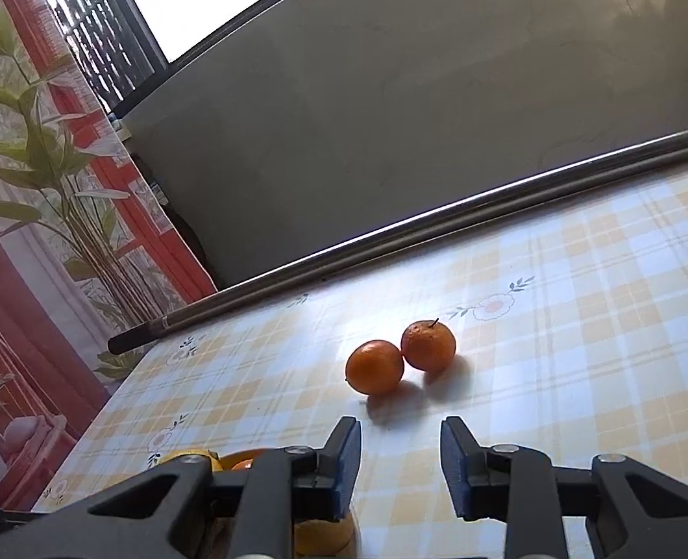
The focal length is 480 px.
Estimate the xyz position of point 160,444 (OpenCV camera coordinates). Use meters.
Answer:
(-0.174, 0.150, 0.411)

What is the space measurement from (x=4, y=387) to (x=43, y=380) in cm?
8.7

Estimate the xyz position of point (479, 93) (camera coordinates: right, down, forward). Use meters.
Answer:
(0.383, -0.546, 1.300)

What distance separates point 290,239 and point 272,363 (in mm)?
1343

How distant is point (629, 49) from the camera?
1.082 metres

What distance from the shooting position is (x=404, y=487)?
0.772 ft

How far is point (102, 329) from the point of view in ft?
3.039

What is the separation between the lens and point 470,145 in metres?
1.391

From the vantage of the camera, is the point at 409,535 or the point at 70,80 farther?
the point at 70,80

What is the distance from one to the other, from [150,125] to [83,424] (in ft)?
3.941

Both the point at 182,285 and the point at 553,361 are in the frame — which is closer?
the point at 553,361

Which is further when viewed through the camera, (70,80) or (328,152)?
(328,152)

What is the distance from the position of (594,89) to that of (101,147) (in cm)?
130.1

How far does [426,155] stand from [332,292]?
106.2cm

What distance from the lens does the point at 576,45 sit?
1.132 meters

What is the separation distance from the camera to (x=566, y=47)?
114.5cm

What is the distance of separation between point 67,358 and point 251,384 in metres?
0.643

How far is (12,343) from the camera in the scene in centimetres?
76.2

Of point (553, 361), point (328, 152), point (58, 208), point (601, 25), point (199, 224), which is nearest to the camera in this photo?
point (553, 361)

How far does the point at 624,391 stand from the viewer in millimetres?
209

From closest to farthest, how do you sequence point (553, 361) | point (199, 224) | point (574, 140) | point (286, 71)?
1. point (553, 361)
2. point (574, 140)
3. point (286, 71)
4. point (199, 224)

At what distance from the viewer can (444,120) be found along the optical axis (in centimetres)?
137.3

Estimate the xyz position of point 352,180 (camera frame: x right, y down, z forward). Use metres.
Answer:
(0.023, -0.324, 1.564)
